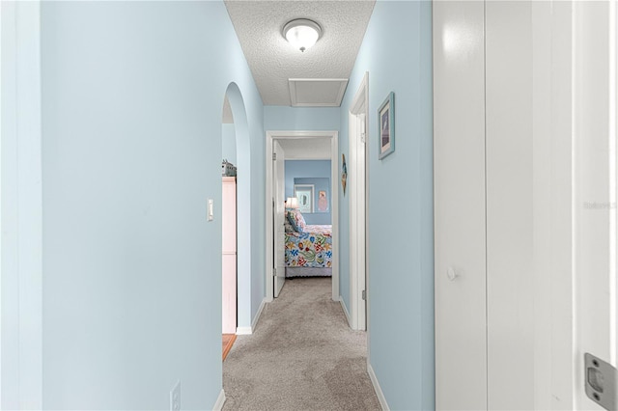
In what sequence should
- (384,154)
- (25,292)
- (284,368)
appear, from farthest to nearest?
1. (284,368)
2. (384,154)
3. (25,292)

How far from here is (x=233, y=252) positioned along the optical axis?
9.37ft

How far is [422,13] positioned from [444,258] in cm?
96

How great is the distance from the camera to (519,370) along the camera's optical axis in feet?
2.50

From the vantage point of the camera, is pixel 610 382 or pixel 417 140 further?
pixel 417 140

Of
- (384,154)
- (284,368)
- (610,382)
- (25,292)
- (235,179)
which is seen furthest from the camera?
(235,179)

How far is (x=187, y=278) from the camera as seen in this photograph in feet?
4.42

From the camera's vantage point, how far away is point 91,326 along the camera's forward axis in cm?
75

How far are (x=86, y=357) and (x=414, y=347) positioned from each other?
1.14 metres

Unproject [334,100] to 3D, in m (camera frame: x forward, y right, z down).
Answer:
(3.54, 0.29, -1.19)

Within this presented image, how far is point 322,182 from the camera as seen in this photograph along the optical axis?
27.5ft

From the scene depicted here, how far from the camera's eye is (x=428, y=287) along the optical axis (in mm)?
1236

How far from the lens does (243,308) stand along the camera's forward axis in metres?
2.82

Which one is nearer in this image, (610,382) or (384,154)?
(610,382)

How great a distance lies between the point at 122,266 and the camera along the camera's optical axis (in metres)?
0.88

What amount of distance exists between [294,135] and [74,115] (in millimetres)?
3130

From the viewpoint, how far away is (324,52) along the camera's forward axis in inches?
98.0

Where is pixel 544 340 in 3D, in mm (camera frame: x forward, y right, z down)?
(519, 390, 223)

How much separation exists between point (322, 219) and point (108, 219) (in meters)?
7.68

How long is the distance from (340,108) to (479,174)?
2985mm

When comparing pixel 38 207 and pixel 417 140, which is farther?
pixel 417 140

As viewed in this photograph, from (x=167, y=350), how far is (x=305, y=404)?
3.31ft

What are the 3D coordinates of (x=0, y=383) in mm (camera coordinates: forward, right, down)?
(533, -526, 304)
